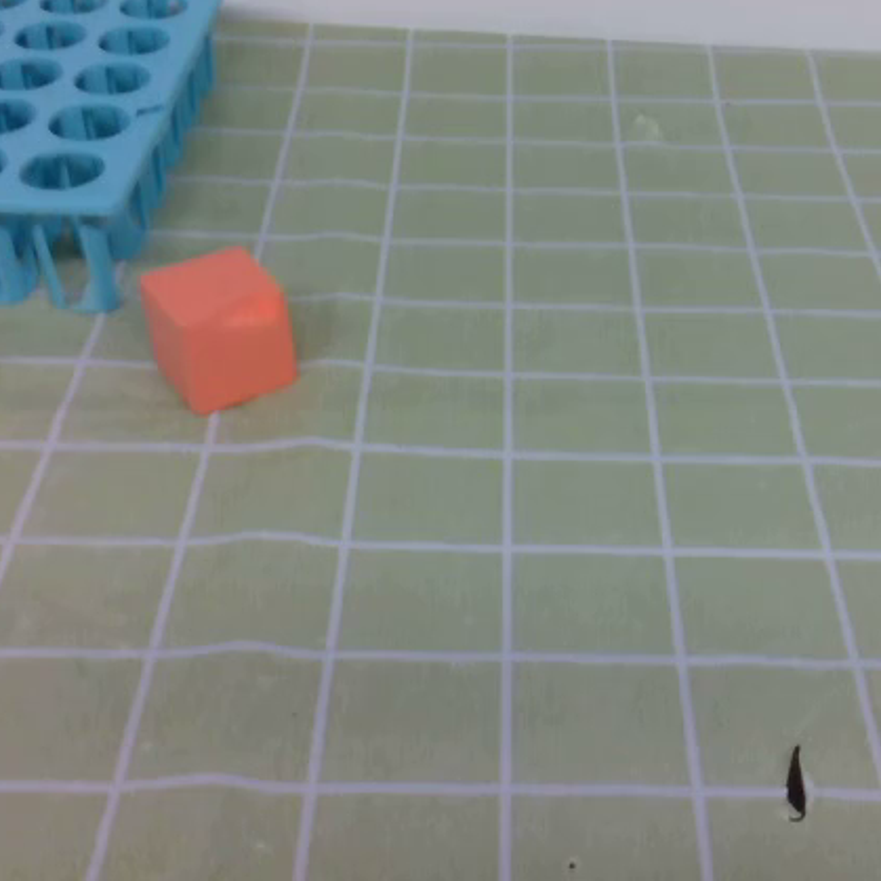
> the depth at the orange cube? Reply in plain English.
Maybe 38.7 cm.
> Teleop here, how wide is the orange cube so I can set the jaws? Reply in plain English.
I'd estimate 4.5 cm.
